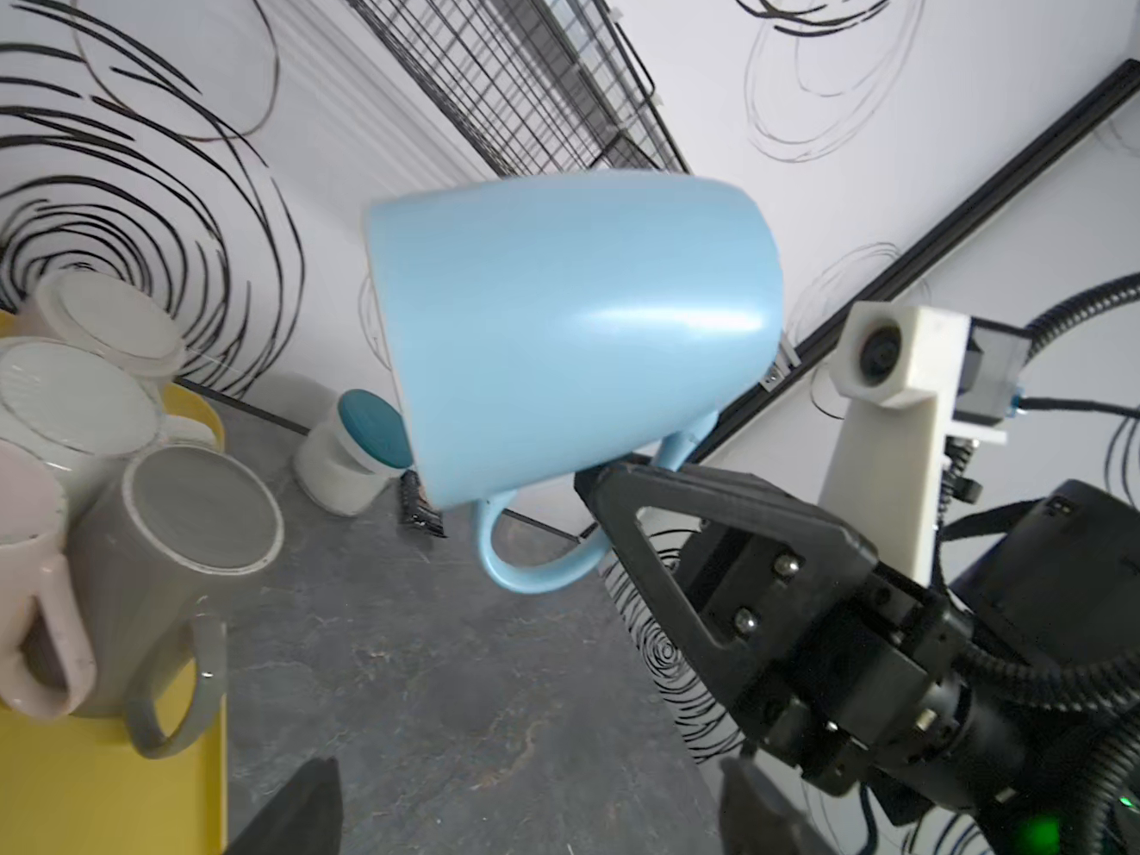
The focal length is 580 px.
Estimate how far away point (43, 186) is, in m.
0.404
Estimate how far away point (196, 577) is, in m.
0.251
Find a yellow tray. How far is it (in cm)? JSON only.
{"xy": [62, 837], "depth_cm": 25.1}
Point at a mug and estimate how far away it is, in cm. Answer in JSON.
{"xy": [578, 302], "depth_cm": 13.7}
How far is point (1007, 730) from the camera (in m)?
0.210
